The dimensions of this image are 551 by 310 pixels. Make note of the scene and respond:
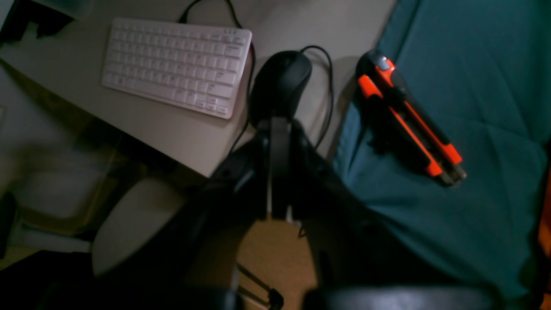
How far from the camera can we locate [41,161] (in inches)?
40.65

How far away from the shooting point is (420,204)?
0.761ft

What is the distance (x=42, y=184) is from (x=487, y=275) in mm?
1529

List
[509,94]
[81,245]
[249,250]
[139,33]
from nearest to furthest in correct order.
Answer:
[509,94]
[139,33]
[81,245]
[249,250]

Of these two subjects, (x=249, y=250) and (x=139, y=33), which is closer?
(x=139, y=33)

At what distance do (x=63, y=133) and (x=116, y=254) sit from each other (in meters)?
0.736

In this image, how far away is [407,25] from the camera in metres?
0.260

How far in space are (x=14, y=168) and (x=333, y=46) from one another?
4.534ft

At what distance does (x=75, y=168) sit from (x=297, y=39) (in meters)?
1.345

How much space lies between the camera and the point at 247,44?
316mm

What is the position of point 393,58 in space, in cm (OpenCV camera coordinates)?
(12.7, -11.1, 26.1)

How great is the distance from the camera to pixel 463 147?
0.226 m

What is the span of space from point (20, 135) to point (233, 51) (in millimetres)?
1202

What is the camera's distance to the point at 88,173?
3.927 ft

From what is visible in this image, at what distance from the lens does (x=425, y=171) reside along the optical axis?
0.231 metres

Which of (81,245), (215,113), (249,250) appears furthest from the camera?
(249,250)

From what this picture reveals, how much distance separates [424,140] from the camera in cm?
23.0

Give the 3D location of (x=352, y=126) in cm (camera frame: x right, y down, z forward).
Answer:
(7.9, -3.4, 25.7)

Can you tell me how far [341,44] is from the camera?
0.286 m

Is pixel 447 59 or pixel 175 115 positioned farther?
pixel 175 115

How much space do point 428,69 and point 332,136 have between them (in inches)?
4.82

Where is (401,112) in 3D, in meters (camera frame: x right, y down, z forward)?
(0.123, -0.046, 0.237)

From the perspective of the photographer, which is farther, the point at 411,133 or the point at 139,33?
the point at 139,33
